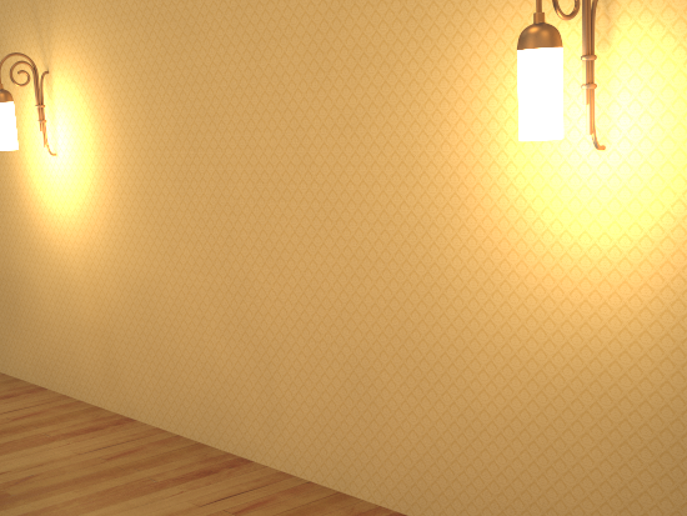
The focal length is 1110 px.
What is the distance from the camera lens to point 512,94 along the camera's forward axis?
10.9 ft

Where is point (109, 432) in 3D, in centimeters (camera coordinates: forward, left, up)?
(508, 109, -82)

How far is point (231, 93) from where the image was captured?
4357mm

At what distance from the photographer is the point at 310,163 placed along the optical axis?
406 cm

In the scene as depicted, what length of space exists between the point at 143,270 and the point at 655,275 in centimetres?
265

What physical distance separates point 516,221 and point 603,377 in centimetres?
53

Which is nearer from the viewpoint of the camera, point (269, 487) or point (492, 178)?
point (492, 178)

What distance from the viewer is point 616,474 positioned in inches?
127

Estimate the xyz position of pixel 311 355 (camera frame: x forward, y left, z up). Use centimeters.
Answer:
(420, 12, -37)

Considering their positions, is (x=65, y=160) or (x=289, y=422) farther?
(x=65, y=160)

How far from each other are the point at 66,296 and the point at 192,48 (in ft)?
5.75

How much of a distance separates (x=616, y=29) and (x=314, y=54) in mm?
1239

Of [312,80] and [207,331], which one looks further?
[207,331]

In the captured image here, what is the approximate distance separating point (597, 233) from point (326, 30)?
128cm

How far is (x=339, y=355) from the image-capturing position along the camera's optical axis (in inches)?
161

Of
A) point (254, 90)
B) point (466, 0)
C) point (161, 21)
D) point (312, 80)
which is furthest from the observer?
point (161, 21)

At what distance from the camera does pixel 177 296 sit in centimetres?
485

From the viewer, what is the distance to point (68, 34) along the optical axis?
526cm

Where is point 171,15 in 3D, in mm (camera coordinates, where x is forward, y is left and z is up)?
(4593, 712, 1001)

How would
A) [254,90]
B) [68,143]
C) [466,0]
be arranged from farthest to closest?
1. [68,143]
2. [254,90]
3. [466,0]

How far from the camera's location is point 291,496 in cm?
414

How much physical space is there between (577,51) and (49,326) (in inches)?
143

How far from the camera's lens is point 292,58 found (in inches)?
160
